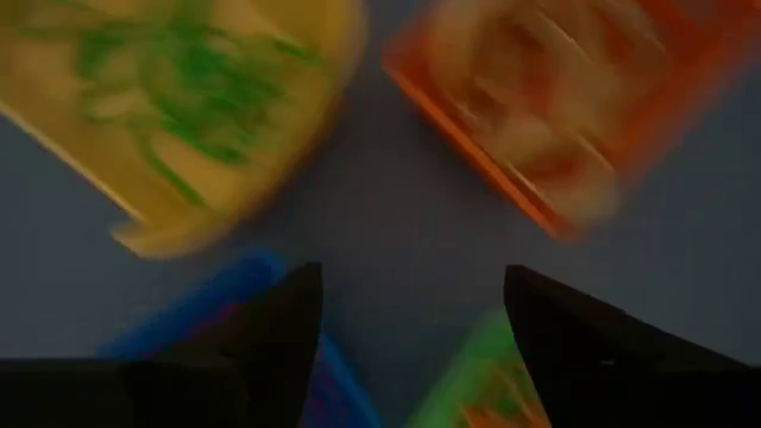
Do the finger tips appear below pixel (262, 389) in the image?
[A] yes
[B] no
[B] no

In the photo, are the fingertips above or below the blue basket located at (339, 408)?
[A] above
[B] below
[A] above

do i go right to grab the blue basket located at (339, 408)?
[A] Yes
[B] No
[B] No

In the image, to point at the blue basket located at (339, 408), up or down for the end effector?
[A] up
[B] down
[B] down

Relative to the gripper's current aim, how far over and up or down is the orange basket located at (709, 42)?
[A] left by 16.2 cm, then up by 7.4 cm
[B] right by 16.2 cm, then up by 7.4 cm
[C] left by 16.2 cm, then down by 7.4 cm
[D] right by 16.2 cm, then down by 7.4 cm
[B] right by 16.2 cm, then up by 7.4 cm

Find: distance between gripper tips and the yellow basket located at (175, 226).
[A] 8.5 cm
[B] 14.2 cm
[B] 14.2 cm

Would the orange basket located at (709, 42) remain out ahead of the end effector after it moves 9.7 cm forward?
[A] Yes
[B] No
[A] Yes

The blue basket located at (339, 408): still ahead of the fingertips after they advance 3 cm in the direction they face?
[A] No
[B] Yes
[B] Yes

